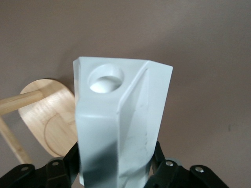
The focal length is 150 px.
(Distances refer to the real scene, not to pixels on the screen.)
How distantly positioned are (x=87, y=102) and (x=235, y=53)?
429mm

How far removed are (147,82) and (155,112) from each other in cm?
2.9

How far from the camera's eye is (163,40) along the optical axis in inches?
14.20

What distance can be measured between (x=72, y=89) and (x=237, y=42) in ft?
1.382

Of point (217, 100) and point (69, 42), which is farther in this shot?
point (217, 100)

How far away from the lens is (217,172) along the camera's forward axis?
43.0 centimetres

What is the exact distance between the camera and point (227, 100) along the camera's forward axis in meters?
0.397

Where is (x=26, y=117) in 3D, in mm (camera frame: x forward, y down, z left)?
(354, 52, 234)

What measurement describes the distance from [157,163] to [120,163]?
0.113 feet

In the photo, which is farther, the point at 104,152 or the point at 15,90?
the point at 15,90

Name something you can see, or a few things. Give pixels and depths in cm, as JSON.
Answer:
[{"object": "cup", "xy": [121, 118], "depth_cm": 9.0}]

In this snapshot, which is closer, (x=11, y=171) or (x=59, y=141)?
(x=11, y=171)

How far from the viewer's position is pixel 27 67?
0.347 m

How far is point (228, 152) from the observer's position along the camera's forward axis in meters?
0.422

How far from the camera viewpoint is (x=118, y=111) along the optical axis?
0.085 m

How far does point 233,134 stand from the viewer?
41.4 centimetres

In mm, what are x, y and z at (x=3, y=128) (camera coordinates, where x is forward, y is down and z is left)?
(210, 46, 171)

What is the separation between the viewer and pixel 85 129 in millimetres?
87
